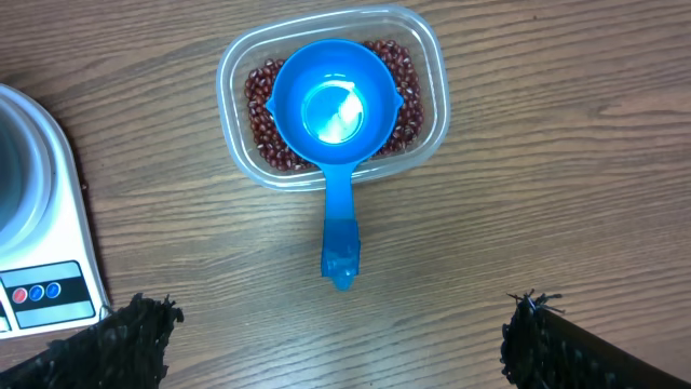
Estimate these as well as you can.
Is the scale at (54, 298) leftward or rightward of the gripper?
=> Left.
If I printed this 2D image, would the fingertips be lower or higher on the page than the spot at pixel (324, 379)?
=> Higher.
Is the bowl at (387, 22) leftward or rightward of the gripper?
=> Right.
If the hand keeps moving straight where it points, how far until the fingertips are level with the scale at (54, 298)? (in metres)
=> 0.162 metres.
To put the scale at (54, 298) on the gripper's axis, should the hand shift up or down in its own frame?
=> Down.
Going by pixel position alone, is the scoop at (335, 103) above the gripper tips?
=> Yes.
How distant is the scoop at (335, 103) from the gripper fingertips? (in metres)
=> 0.209 metres.
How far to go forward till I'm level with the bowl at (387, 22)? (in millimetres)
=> 198 millimetres.
